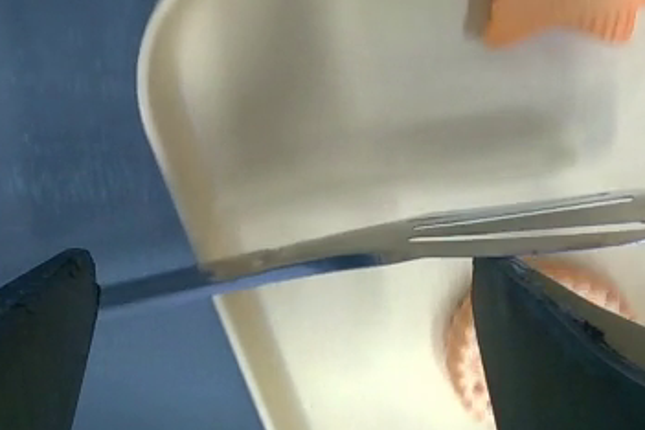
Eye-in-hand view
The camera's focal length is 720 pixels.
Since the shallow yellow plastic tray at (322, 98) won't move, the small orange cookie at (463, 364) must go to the left in the image to meet it.
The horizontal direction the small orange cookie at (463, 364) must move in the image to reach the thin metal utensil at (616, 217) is right.
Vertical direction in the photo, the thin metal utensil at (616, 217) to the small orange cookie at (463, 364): down.
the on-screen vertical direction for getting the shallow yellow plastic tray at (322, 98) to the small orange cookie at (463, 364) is down
